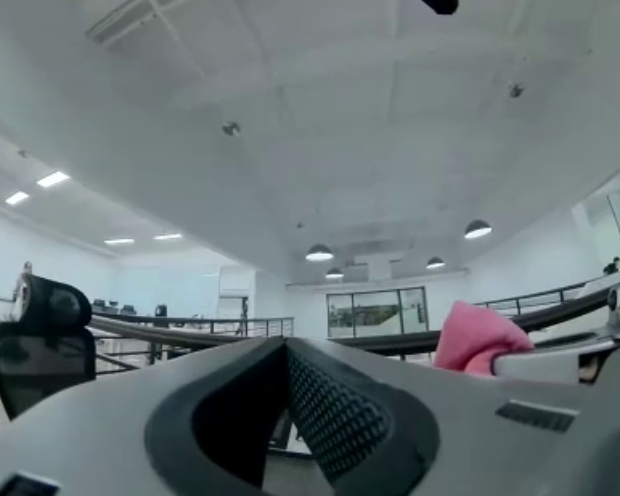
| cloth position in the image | column 484, row 337 |
